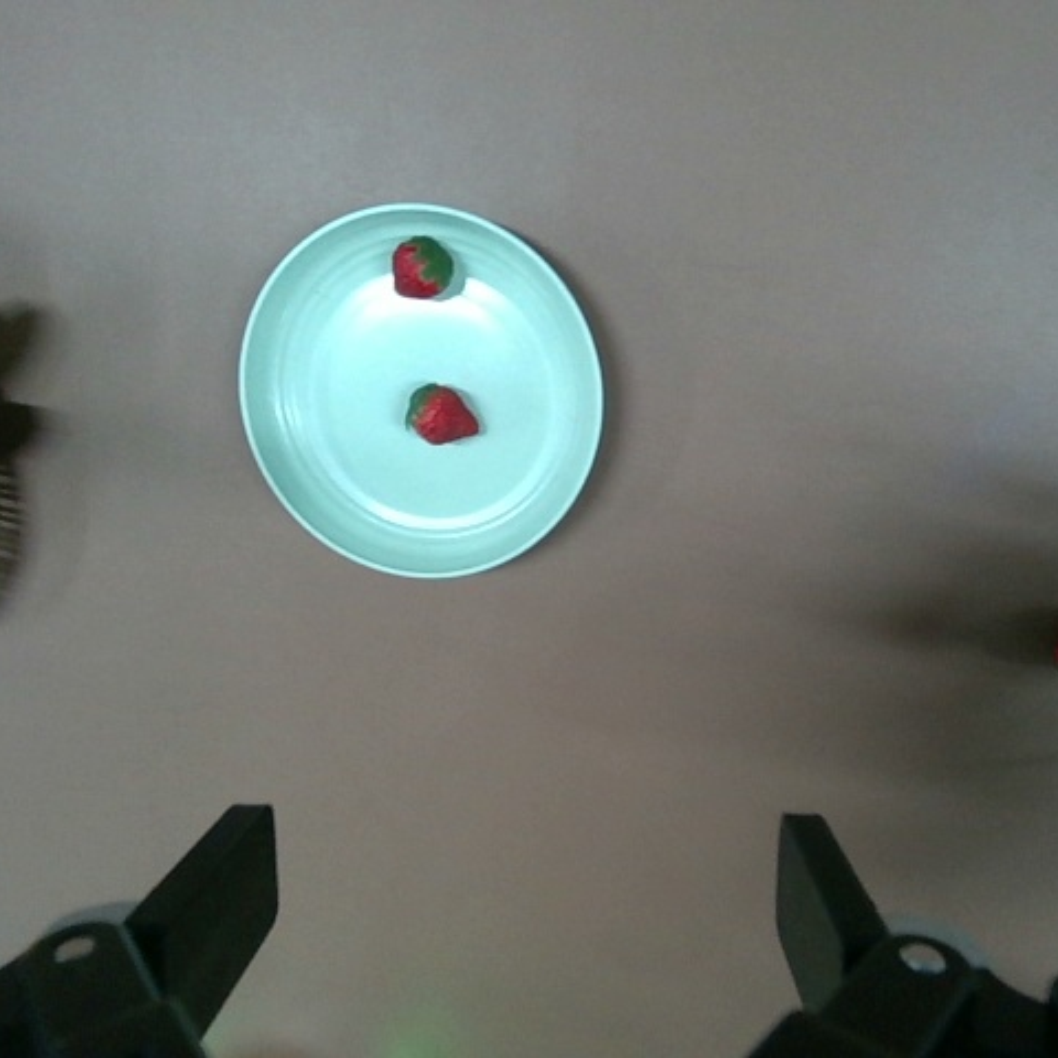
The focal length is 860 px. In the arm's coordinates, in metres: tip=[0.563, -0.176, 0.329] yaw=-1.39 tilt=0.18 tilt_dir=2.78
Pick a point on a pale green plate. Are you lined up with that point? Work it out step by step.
Pale green plate: pixel (344, 452)
Where the gripper would land: (618, 505)
Error right in the image: about -0.156 m
Error up in the image: about 0.033 m
Image right, in the arm's axes = (cos(yaw), sin(yaw)) = (cos(-1.39), sin(-1.39)) = (0.180, -0.984)
Image up, in the arm's axes = (-sin(yaw), cos(yaw)) = (0.984, 0.180)
Move = error right * image right + error up * image up = -0.156 * (0.180, -0.984) + 0.033 * (0.984, 0.180) = (0.004, 0.159) m
New position = tip + move = (0.563, -0.176) + (0.004, 0.159) = (0.567, -0.017) m
Distance to move = sqrt(0.004^2 + 0.159^2) = 0.159 m
Lined up (within 0.02 m)? 0.159 >= 0.02, so no
